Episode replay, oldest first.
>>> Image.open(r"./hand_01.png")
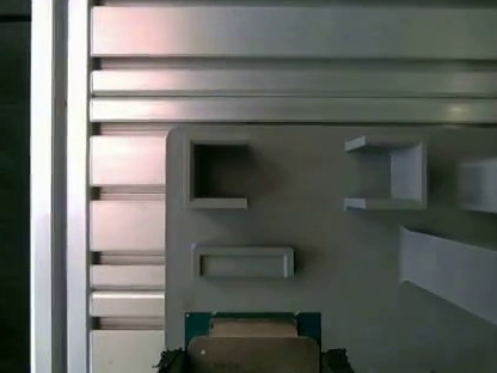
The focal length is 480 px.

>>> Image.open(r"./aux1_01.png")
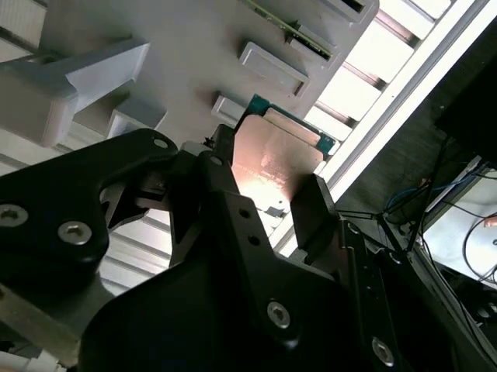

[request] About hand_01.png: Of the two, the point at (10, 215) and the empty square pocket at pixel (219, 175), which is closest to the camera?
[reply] The empty square pocket at pixel (219, 175).
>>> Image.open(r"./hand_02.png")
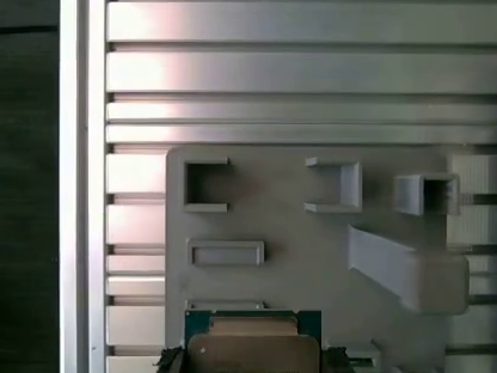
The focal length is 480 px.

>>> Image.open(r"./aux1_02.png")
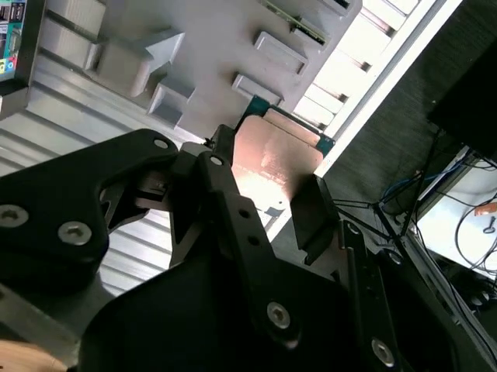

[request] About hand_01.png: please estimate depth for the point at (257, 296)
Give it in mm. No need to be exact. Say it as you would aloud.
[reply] Two hundred eighty-six millimetres.
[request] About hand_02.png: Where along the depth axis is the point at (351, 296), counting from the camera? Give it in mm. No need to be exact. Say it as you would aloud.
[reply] Three hundred seventy-three millimetres.
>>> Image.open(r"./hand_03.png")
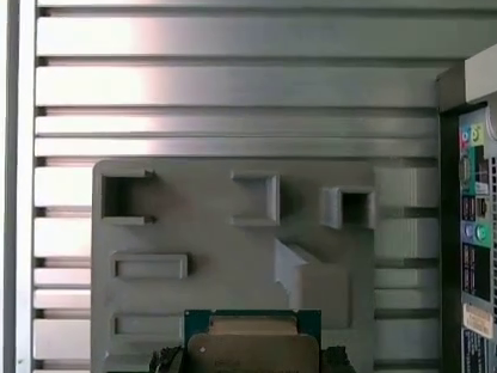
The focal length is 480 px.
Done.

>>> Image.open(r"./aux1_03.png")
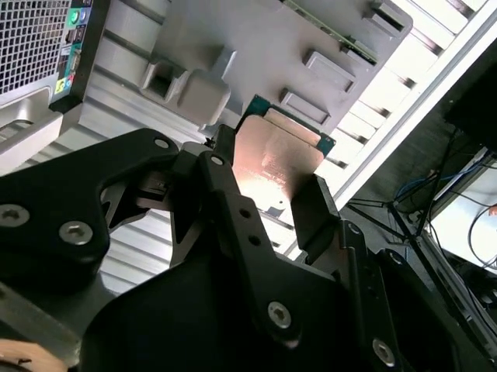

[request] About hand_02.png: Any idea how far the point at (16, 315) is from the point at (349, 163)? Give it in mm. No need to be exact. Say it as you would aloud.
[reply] One thousand one hundred twenty-two millimetres.
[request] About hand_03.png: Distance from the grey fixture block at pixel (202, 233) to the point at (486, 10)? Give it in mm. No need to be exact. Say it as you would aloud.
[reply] Two hundred eighty-eight millimetres.
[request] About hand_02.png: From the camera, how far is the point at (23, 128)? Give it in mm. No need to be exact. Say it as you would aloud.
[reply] One thousand one hundred eighty millimetres.
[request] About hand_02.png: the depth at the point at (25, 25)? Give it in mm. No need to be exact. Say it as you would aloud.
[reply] One thousand one hundred eighty-nine millimetres.
